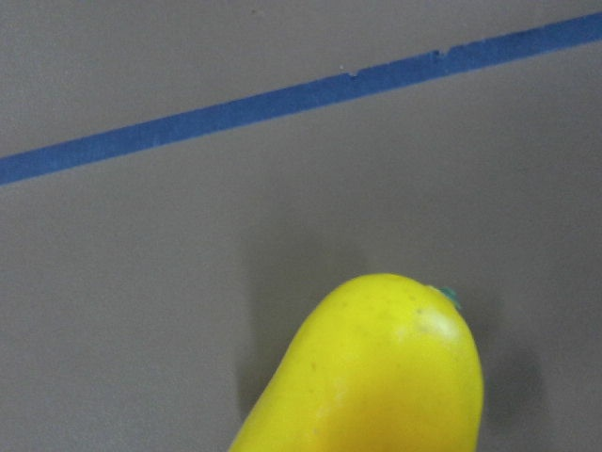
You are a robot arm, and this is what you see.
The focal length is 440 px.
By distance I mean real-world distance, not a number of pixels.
As the crow flies, the spot at pixel (449,411) to the spot at pixel (2,185) is 17.4 centimetres.
The camera is separated from the spot at pixel (308,29) by 15.8 centimetres.
In this photo, of the spot at pixel (449,411) and the spot at pixel (487,436), the more distant one is the spot at pixel (487,436).
Relative to the camera, the spot at pixel (308,218) sits at a depth of 16.1 centimetres.
